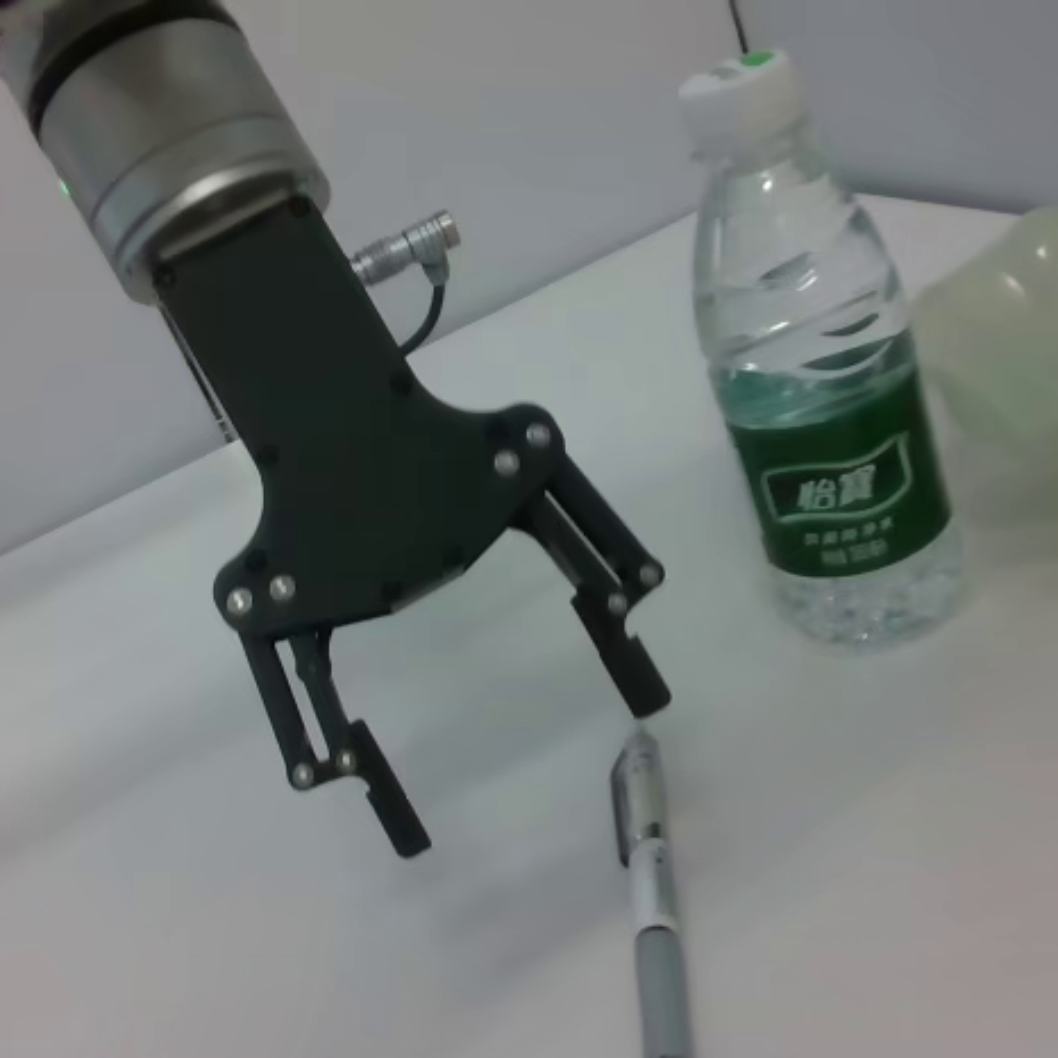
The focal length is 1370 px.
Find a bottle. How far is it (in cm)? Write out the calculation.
Location: (800, 294)
Edge pixels: (730, 62), (891, 642)
Apparent span = sqrt((891 - 730)**2 + (642 - 62)**2) = 602 px
Physical span ~ 18.0 cm
Depth = focal length * physical span / apparent span = 1370 * 18.0 / 602 = 41.0 cm
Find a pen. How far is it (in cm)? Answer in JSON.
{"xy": [639, 793], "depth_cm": 39.8}
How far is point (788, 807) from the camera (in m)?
0.384
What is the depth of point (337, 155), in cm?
82.4
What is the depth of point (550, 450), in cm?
31.3
